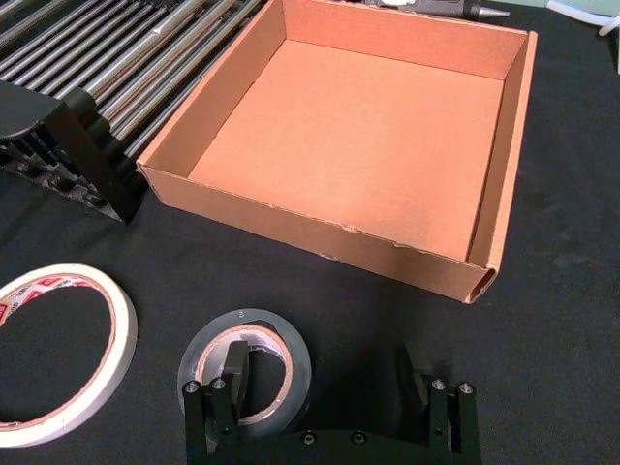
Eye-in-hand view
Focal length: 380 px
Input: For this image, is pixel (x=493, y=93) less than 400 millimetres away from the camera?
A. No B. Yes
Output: B
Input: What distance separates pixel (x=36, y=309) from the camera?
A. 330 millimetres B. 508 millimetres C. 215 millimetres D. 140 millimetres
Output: C
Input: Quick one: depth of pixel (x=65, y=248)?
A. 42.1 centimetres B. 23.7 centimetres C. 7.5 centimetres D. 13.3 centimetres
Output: B
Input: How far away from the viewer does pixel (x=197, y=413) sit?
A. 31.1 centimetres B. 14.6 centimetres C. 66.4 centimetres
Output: B
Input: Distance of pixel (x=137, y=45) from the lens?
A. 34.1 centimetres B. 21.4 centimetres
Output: B
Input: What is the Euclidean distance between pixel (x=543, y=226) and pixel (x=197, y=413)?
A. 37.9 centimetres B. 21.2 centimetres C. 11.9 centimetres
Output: B
